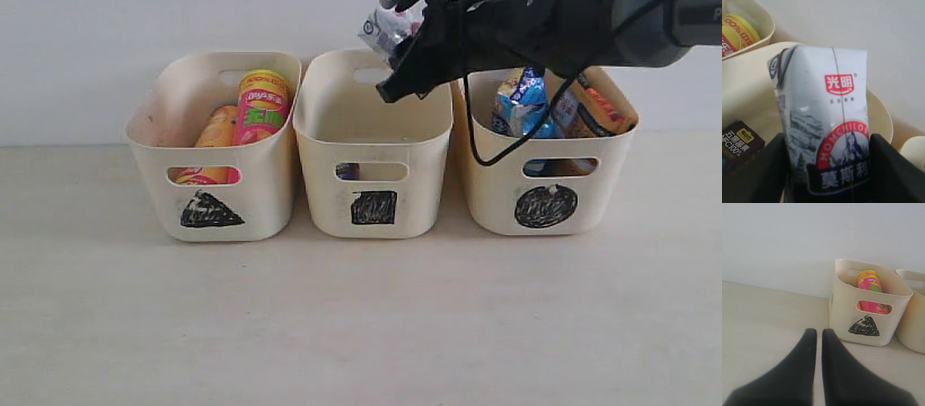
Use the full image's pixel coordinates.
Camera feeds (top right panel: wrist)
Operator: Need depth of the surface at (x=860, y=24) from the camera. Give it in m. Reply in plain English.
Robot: 0.230 metres.
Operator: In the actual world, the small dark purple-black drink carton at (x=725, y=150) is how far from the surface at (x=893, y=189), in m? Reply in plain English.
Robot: Close to 0.240 metres.
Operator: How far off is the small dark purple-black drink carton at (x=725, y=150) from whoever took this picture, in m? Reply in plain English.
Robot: The small dark purple-black drink carton at (x=725, y=150) sits about 0.267 metres away.
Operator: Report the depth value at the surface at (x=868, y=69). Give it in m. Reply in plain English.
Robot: Maybe 0.259 metres.
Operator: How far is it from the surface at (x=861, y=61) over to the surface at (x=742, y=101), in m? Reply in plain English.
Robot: 0.210 metres
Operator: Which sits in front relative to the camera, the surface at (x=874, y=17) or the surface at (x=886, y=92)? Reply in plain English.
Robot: The surface at (x=874, y=17) is nearer the lens.
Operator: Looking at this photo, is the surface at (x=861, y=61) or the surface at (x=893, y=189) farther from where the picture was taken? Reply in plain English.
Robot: The more distant is the surface at (x=861, y=61).
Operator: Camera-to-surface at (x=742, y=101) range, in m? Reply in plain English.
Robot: That's 0.270 metres.
